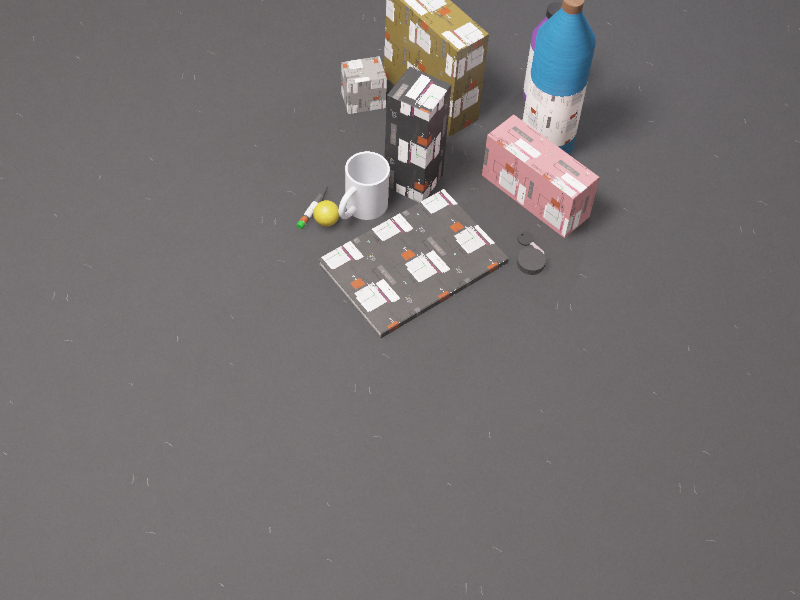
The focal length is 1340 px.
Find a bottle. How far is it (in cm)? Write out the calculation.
Location: (560, 75)
Edge pixels: (531, 67), (587, 79)
Size in pixels = √((587 − 531)² + (79 − 67)²) = 57 px
Physical size ≈ 8.5 cm
Depth = focal length × physical size / size in pixels = 1340 × 8.5 / 57 = 199.8 cm
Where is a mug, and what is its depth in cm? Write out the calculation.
Location: (365, 186)
Edge pixels: (363, 219), (366, 152)
Size in pixels = √((366 − 363)² + (219 − 152)²) = 67 px
Physical size ≈ 10.2 cm
Depth = focal length × physical size / size in pixels = 1340 × 10.2 / 67 = 204.0 cm
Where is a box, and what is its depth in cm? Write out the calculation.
Location: (539, 175)
Edge pixels: (487, 136), (590, 213)
Size in pixels = √((590 − 487)² + (213 − 136)²) = 129 px
Physical size ≈ 19.7 cm
Depth = focal length × physical size / size in pixels = 1340 × 19.7 / 129 = 204.6 cm
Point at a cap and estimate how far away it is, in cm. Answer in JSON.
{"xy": [531, 261], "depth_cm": 202.5}
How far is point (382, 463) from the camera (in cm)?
183.7
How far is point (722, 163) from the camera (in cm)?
216.4
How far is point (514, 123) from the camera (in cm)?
206.5
